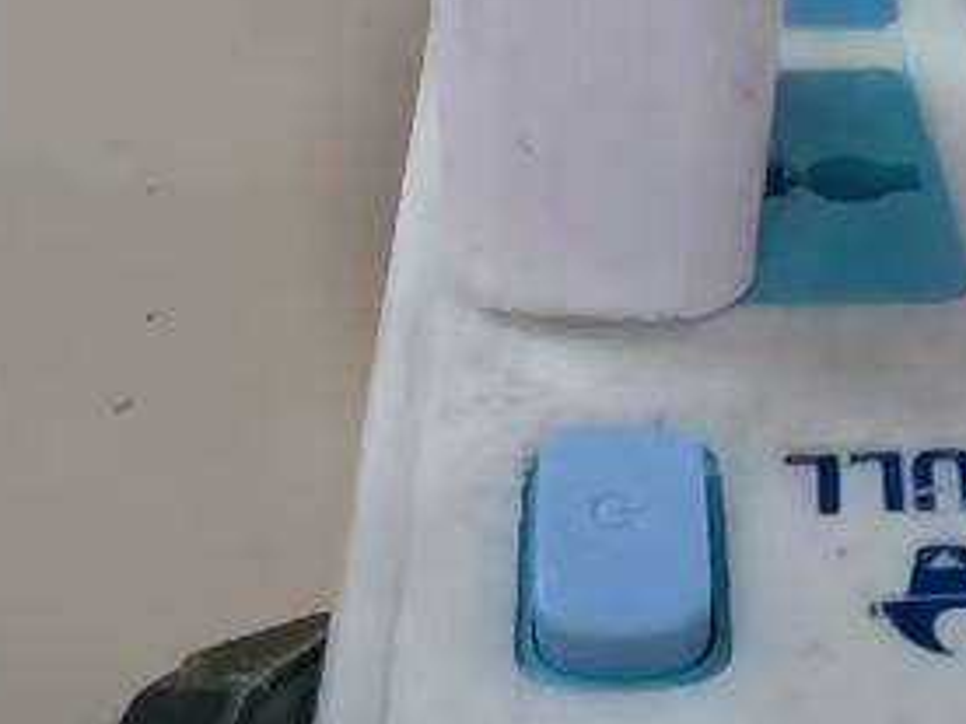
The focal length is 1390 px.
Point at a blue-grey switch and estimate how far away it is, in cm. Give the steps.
Location: (621, 575)
Endpoints: (526, 554), (712, 554)
Size in pixels = 712 − 526 = 186 px
Real size ≈ 1.1 cm
Depth = focal length × real size / size in pixels = 1390 × 1.1 / 186 = 8.2 cm
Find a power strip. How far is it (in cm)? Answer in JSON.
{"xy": [792, 673], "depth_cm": 7.9}
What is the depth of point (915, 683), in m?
0.078
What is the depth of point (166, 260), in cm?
15.6
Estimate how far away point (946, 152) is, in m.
0.113
